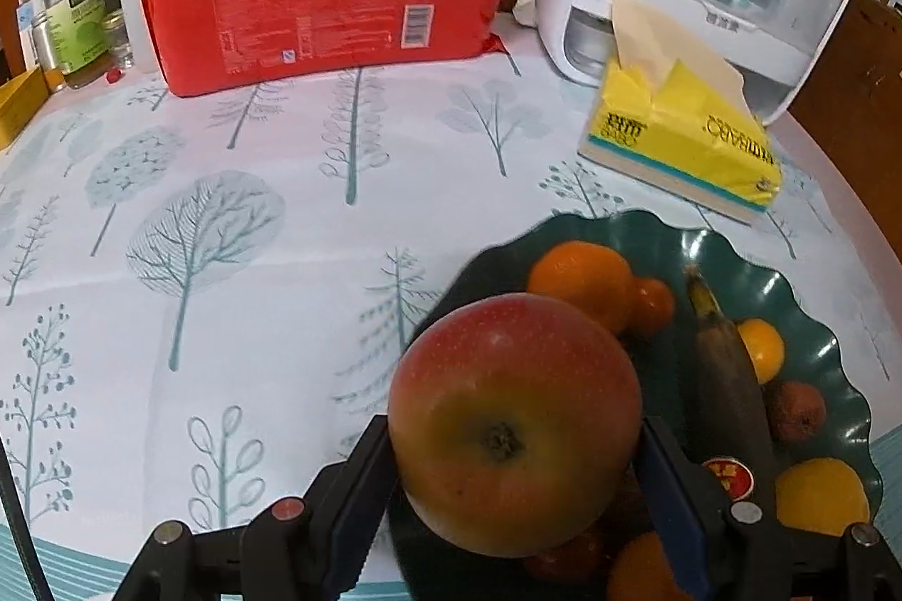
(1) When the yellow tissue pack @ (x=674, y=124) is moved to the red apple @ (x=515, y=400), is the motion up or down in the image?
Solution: Down
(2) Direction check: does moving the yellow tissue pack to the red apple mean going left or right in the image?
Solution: Left
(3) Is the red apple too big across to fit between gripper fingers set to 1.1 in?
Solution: Yep
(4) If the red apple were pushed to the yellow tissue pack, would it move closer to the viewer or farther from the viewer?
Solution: Farther
